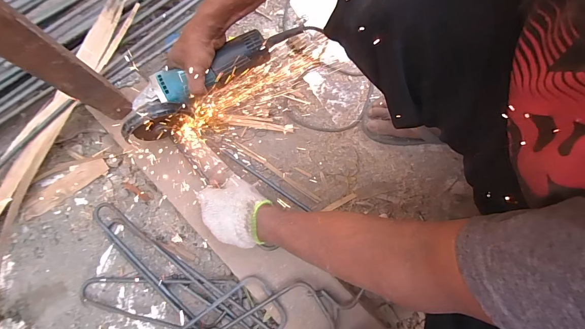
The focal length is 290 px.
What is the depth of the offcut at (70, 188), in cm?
56.5
